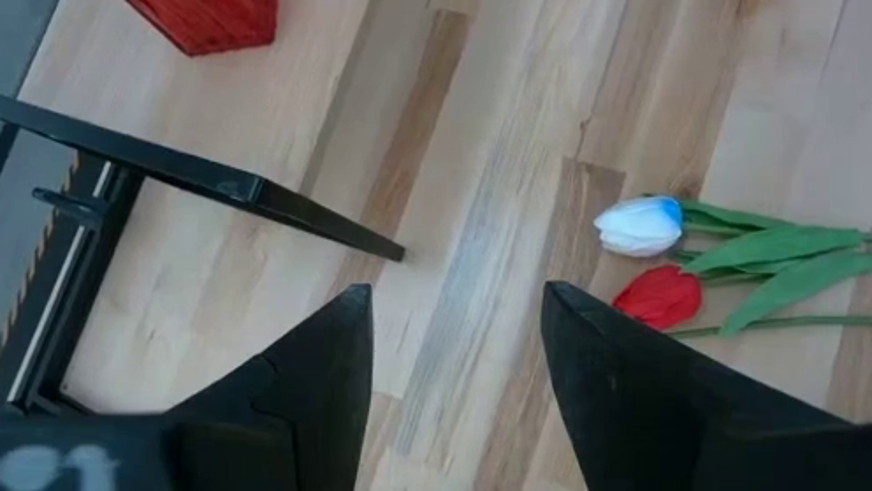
Suppose two copies of the leaf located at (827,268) slid sideways at the same speed in opposite directions. Which way, left or right, is the one that exits the photo last going?
left

If this photo were flipped horizontally, would the leaf appear on the left or right side of the gripper?
left

